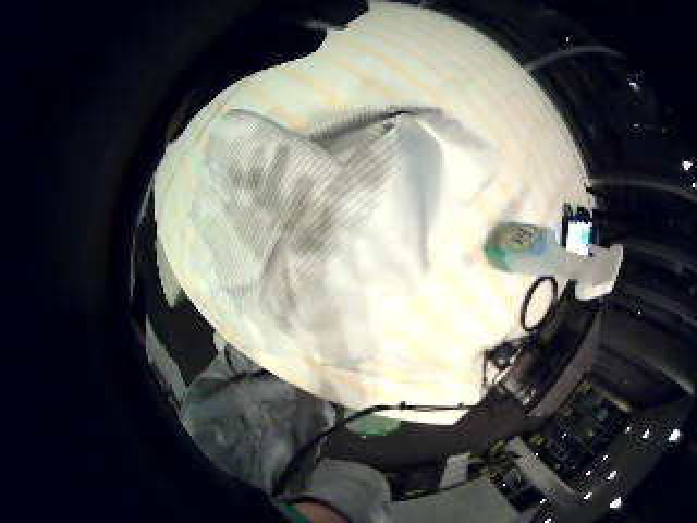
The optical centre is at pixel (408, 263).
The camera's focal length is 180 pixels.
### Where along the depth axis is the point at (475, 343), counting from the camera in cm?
Approx. 29.9 cm

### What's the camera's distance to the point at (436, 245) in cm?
Approx. 23.6 cm

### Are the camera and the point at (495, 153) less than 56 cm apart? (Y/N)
Y

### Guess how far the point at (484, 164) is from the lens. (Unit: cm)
Approx. 23.1 cm

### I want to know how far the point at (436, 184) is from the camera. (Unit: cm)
Approx. 21.5 cm

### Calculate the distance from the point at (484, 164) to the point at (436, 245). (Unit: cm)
Approx. 15.0 cm

